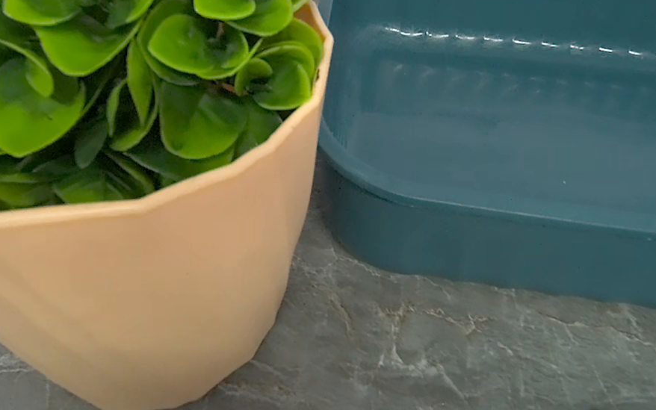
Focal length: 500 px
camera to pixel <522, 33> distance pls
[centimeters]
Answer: I'd estimate 37 centimeters.
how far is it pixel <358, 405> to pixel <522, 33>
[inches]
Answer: My estimate is 11 inches.
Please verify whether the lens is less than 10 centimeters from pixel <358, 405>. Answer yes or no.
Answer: No.
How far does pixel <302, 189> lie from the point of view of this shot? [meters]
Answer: Maybe 0.16 meters.
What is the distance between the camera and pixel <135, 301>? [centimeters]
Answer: Close to 13 centimeters.
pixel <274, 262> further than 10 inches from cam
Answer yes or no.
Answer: No.
